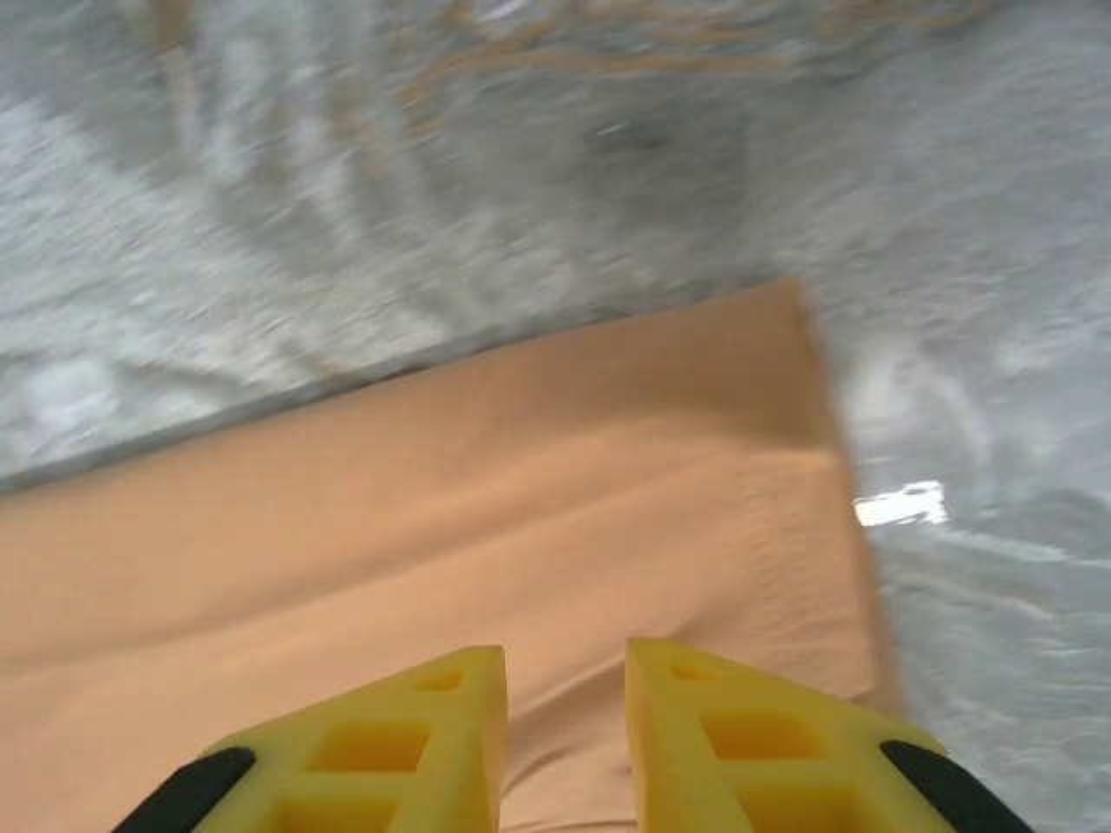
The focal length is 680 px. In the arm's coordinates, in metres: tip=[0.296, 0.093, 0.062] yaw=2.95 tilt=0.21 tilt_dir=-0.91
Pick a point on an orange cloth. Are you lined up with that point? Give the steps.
Orange cloth: at (552, 498)
Spot straight below the gripper: (602, 515)
Gap right in the image ~ -0.010 m
Gap up in the image ~ 0.003 m
Image right, in the arm's axes = (cos(yaw), sin(yaw)) = (cos(2.95), sin(2.95)) = (-0.982, 0.190)
Image up, in the arm's axes = (-sin(yaw), cos(yaw)) = (-0.190, -0.982)
Move = gap right * image right + gap up * image up = -0.010 * (-0.982, 0.190) + 0.003 * (-0.190, -0.982) = (0.009, -0.005) m
Target = tip + move = (0.296, 0.093) + (0.009, -0.005) = (0.305, 0.088) m
Distance to move = sqrt(0.009**2 + (-0.005)**2) = 0.010 m
Lined up (within 0.02 m)? 0.010 < 0.02, so yes
